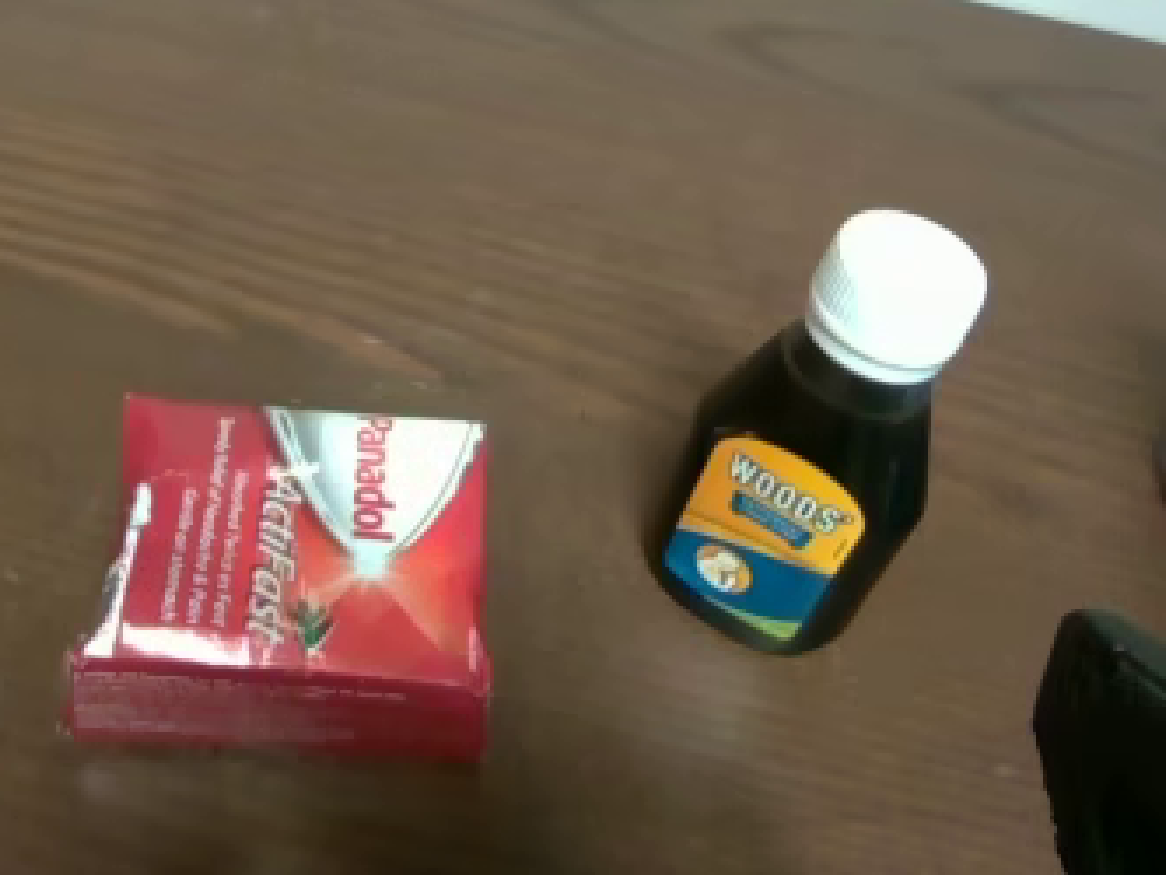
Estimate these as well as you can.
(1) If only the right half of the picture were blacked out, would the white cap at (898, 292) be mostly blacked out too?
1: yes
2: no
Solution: 1: yes
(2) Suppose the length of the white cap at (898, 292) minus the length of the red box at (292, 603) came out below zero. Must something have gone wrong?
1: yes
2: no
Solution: 2: no
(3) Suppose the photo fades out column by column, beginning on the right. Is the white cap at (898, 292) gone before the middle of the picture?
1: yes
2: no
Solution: 1: yes
